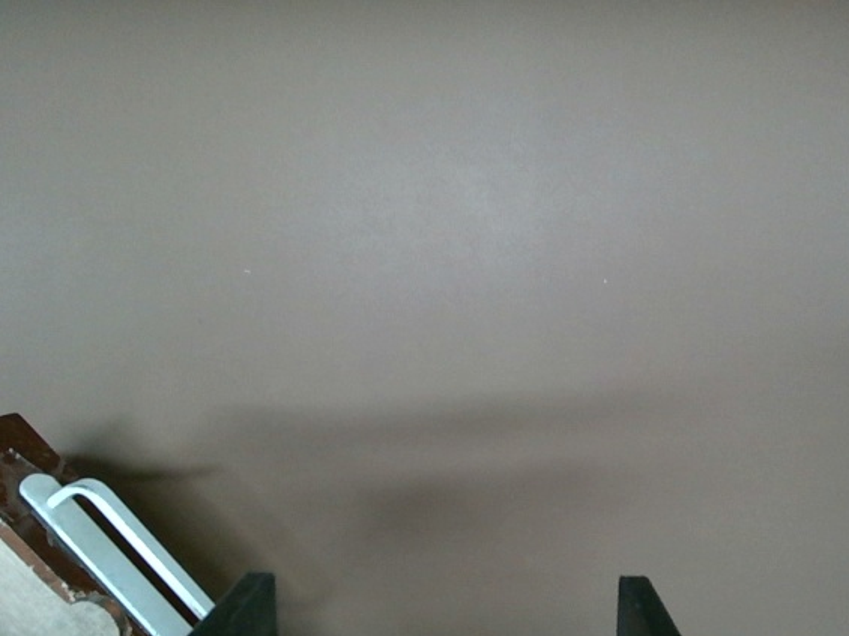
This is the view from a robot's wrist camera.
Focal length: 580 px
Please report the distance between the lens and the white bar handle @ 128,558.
~43.4 centimetres

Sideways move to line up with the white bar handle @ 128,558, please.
25.4 centimetres to the left

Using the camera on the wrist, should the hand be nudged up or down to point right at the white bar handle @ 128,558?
down

